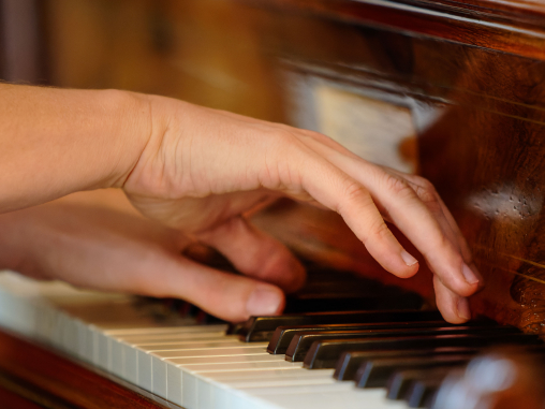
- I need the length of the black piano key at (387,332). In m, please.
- 0.09 metres
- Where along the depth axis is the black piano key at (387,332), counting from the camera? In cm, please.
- 56 centimetres
